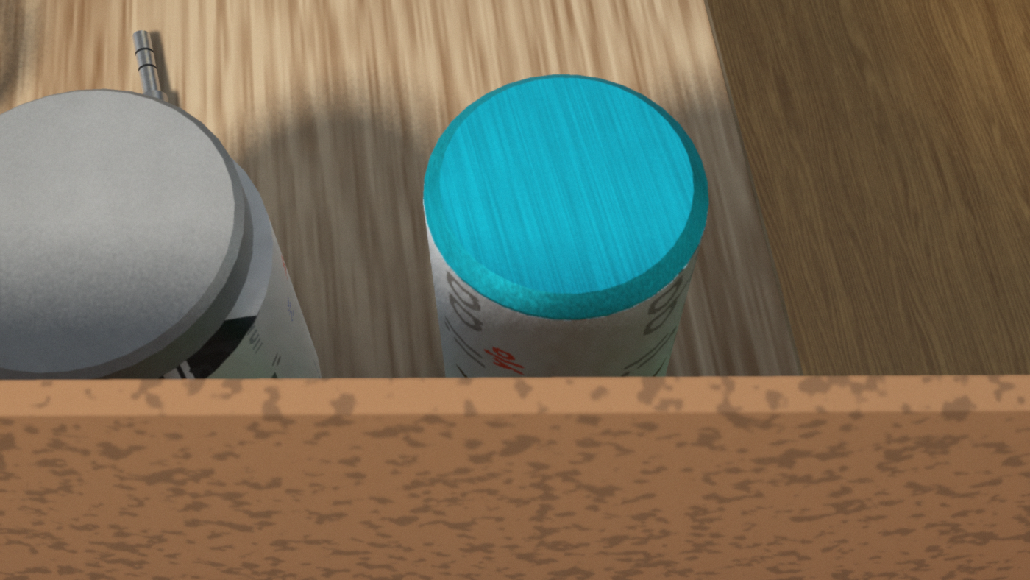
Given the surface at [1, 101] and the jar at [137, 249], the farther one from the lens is the surface at [1, 101].
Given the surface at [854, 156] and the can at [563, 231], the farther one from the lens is the surface at [854, 156].
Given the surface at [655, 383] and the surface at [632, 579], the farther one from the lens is the surface at [632, 579].
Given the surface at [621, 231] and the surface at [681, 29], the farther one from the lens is the surface at [681, 29].
